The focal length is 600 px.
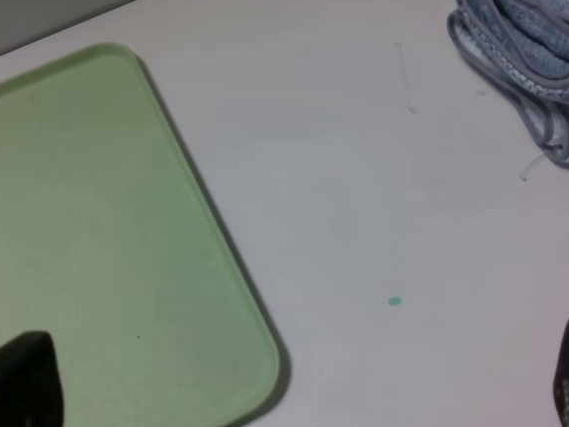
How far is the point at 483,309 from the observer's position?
0.415 meters

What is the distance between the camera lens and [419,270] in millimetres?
434

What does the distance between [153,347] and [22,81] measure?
0.296m

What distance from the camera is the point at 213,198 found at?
0.483 meters

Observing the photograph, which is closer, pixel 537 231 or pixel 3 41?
pixel 537 231

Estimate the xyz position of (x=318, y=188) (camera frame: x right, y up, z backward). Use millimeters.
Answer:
(27, 20, -476)

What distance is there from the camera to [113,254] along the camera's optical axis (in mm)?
466

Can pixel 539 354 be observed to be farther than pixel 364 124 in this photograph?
No

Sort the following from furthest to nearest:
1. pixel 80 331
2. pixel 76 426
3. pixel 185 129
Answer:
pixel 185 129
pixel 80 331
pixel 76 426

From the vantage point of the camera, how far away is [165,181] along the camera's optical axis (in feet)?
1.618

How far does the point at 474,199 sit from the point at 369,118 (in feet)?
0.364

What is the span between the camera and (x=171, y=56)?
565mm

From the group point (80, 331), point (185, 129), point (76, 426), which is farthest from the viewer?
point (185, 129)

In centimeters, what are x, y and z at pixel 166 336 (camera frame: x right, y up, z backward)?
(-8.4, -8.7, -42.7)

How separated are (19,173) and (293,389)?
29.8cm

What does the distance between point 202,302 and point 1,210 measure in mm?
195

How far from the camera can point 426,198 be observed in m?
0.461

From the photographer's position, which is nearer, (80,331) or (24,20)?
(80,331)

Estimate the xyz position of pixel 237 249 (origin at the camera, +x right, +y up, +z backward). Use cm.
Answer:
(-3.6, -2.7, -45.8)

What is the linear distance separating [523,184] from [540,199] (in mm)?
17

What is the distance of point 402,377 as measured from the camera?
0.398m

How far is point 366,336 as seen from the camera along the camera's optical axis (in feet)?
1.359

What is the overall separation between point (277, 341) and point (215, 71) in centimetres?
26.1
